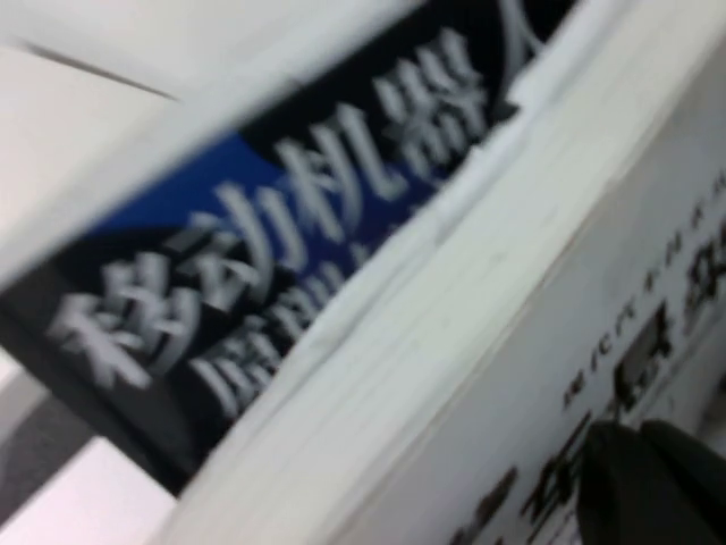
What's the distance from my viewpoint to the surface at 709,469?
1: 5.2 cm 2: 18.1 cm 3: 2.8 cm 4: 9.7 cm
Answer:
4
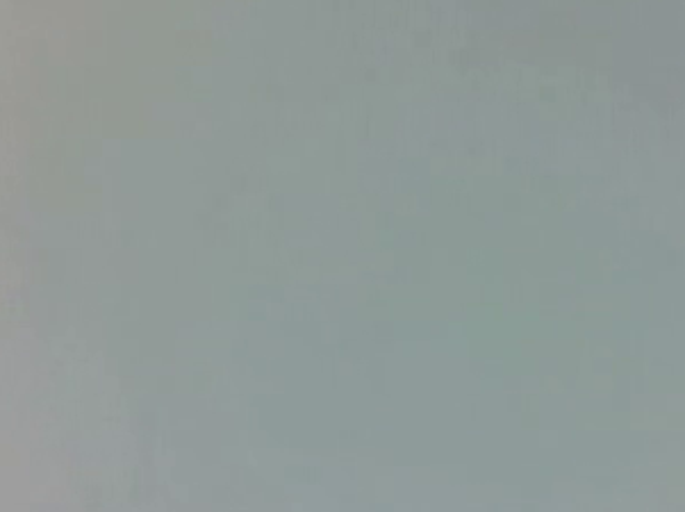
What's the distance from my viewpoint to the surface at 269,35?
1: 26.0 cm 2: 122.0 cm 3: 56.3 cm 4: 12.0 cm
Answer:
3
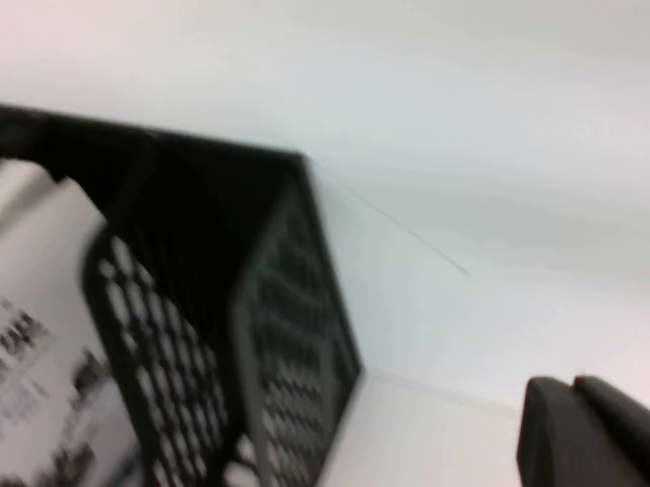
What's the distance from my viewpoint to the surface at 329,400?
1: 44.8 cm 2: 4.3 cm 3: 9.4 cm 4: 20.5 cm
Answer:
1
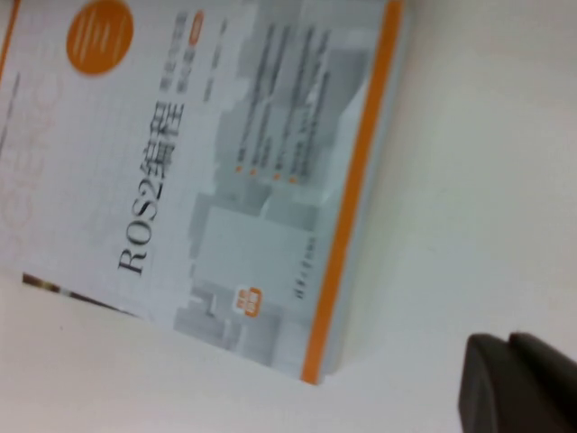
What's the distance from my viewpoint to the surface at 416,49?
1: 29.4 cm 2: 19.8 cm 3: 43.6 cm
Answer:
1
